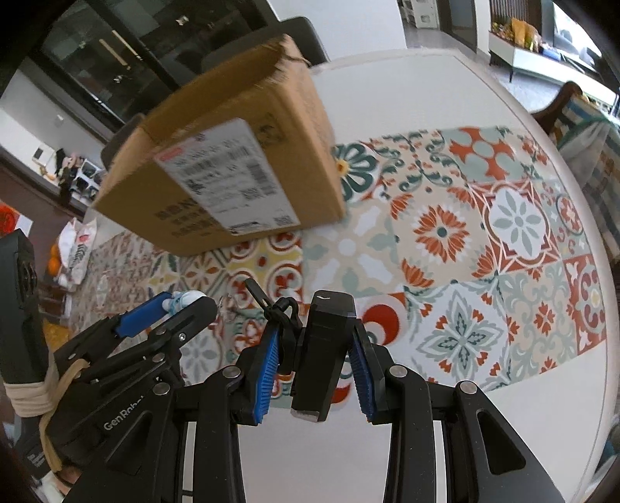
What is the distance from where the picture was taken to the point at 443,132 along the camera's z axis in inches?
8.71

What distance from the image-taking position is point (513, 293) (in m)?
0.151

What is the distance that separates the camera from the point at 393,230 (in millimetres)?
206

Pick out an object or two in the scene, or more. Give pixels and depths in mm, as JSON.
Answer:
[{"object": "clip", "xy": [271, 306], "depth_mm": 116}, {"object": "round white table", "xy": [484, 97], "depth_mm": 217}]

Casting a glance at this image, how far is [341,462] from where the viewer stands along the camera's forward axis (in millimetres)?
154

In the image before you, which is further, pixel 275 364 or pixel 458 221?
pixel 458 221

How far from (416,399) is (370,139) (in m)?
0.272

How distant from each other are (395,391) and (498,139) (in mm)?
304

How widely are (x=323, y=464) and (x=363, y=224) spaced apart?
0.226 meters

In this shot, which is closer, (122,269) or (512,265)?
(512,265)

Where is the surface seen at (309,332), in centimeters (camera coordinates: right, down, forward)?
(-0.2, 3.0, 10.5)

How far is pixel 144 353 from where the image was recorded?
0.303 feet

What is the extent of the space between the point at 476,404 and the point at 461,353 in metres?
0.121

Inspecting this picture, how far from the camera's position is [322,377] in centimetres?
10.8

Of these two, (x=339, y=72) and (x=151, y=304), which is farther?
(x=339, y=72)

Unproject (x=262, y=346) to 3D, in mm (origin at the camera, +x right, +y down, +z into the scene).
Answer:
(-21, 33, 94)

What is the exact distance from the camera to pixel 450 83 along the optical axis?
245 millimetres

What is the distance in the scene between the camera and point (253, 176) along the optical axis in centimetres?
15.6
